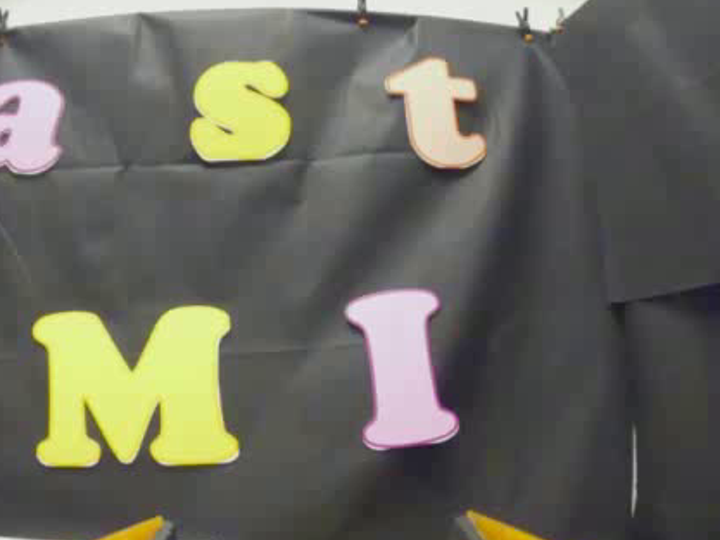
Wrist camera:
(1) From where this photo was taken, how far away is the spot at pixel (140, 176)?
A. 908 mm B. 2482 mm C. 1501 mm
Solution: A
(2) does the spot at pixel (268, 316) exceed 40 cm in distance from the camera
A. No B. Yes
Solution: B
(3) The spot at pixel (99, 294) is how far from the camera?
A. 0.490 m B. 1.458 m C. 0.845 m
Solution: C
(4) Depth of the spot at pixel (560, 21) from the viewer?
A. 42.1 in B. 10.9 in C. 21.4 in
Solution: A
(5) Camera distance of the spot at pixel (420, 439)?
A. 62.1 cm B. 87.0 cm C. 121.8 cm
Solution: B
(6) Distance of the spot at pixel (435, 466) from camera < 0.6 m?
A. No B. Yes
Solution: A
